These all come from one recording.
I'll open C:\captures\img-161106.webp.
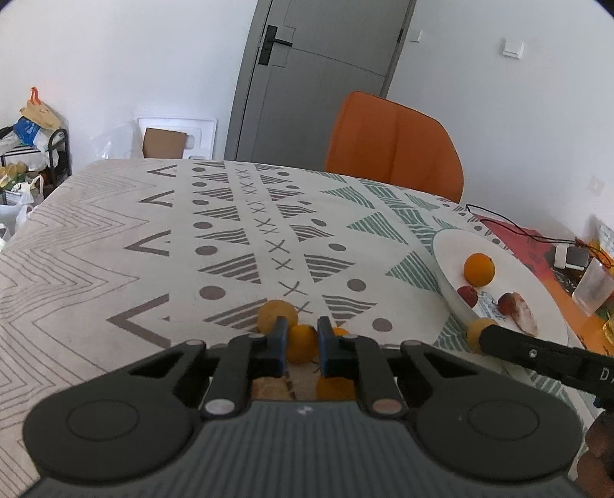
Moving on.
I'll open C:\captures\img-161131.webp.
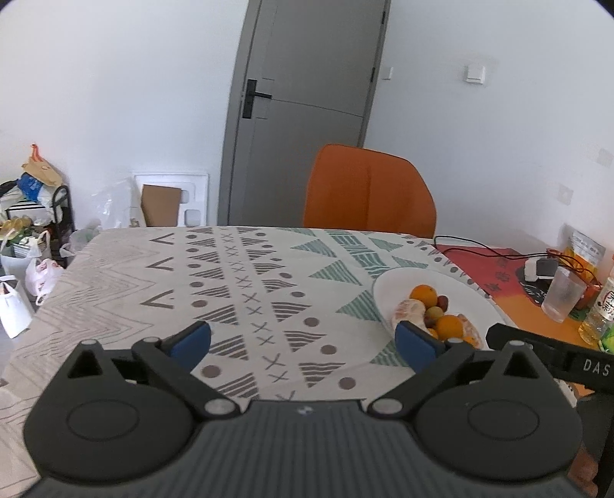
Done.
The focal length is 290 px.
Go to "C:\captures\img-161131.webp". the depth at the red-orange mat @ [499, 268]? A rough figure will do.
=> It's 611 mm away.
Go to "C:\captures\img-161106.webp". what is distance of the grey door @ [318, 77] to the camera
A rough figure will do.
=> I'd estimate 1383 mm.
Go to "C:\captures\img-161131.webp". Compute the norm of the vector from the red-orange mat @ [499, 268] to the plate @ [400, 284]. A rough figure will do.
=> I get 424 mm.
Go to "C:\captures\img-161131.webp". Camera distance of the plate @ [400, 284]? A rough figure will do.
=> Its depth is about 395 mm.
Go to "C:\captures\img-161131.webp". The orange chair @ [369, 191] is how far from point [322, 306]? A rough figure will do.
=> It's about 618 mm.
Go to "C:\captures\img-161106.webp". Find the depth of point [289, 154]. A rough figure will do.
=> Depth: 1641 mm.
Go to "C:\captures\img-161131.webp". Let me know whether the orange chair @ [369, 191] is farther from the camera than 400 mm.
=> Yep
